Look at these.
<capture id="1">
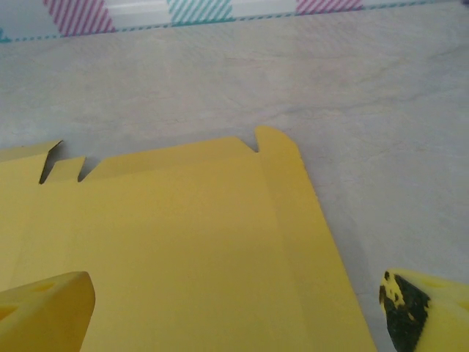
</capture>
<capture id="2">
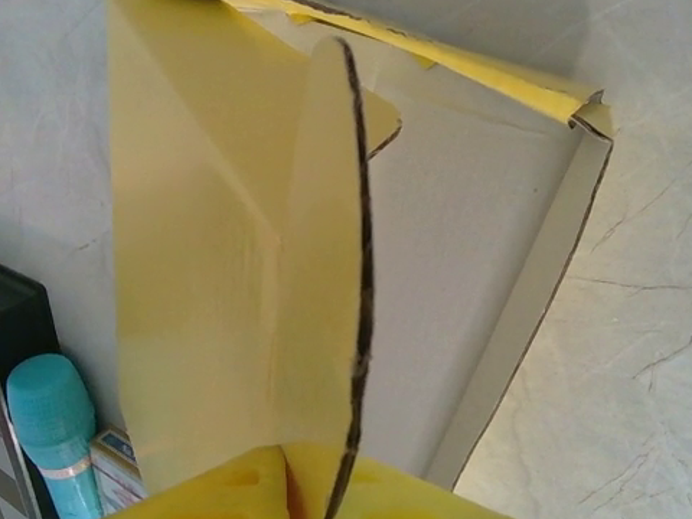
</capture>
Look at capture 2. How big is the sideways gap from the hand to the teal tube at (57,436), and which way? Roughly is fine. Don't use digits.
left: fourteen centimetres

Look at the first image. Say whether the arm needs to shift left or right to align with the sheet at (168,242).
left

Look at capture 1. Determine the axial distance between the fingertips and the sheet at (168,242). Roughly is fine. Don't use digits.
eight centimetres

